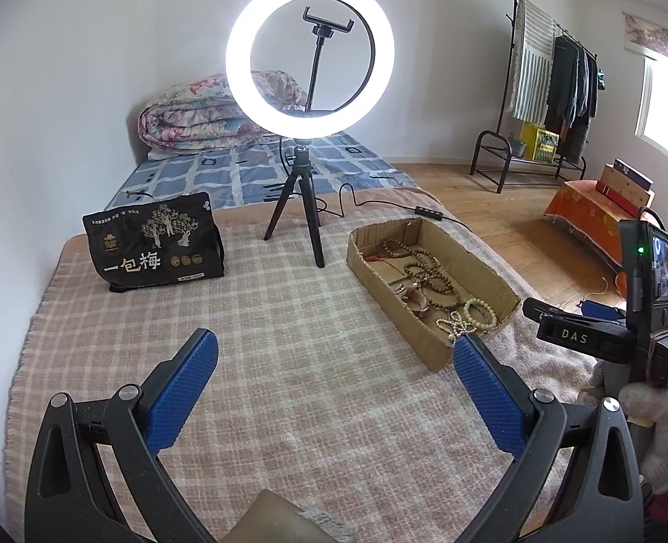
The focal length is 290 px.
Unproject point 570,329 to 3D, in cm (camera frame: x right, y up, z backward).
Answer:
(17.5, -4.7, -15.4)

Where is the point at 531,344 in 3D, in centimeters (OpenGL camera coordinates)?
(31.6, -12.3, -36.8)

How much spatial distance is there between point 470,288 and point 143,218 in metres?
0.541

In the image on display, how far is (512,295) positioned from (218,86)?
3.847 ft

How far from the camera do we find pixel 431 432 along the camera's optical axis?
276 millimetres

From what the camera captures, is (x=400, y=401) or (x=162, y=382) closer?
(x=162, y=382)

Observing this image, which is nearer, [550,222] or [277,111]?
[277,111]

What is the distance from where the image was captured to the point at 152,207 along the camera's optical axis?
357mm

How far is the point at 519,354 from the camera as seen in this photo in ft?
1.159

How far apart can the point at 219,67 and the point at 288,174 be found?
3.188 feet

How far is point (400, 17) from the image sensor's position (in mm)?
1218

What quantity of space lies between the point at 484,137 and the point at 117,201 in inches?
91.38

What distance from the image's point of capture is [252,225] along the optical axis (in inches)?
23.06

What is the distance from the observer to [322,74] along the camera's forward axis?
4.566ft

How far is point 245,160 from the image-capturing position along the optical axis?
0.956 m

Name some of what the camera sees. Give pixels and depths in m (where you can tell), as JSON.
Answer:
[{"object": "lit ring light", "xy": [310, 54]}, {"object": "black printed bag", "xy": [154, 242], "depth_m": 0.391}, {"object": "knitted glove", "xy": [652, 428]}]

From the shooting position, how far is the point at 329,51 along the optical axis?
1.303m

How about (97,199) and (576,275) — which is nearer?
(97,199)
